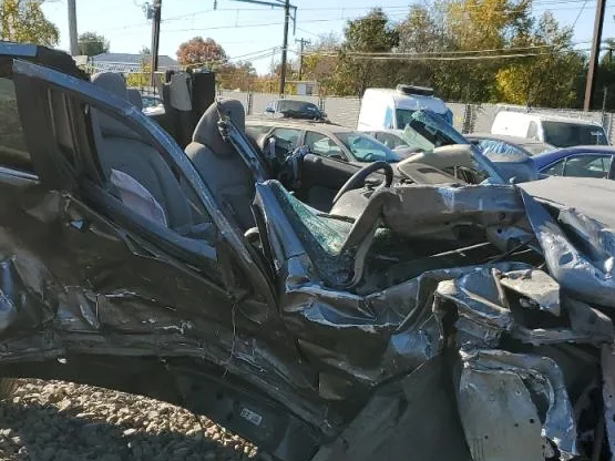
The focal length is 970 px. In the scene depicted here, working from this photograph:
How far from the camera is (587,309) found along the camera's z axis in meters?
3.01

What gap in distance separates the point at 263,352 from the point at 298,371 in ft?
0.54

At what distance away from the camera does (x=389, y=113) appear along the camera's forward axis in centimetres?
2339

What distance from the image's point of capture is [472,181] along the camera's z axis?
155 inches

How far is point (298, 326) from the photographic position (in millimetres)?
3555

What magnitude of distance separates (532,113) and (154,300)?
20869mm

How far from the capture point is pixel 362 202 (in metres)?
4.05

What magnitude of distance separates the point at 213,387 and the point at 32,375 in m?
1.00

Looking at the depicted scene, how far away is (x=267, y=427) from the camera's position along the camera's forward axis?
3725mm

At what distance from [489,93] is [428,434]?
57.3 metres

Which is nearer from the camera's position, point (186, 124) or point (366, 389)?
point (366, 389)

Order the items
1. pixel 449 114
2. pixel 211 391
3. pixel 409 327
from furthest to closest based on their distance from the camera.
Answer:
pixel 449 114, pixel 211 391, pixel 409 327

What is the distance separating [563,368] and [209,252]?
1.51 meters

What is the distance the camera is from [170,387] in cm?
415

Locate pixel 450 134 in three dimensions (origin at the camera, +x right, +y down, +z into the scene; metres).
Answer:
(0.63, -0.42, 4.39)

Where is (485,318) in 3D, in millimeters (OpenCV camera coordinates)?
(564, 281, 3079)

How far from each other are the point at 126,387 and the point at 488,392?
1.84 meters

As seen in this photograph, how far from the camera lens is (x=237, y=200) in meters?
4.27

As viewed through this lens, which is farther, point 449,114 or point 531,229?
point 449,114

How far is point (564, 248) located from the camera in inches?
124

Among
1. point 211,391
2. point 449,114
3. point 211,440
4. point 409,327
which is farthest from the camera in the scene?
point 449,114

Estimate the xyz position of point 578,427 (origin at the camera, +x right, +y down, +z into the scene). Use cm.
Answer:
(86, 63, 307)

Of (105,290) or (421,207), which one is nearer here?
(421,207)
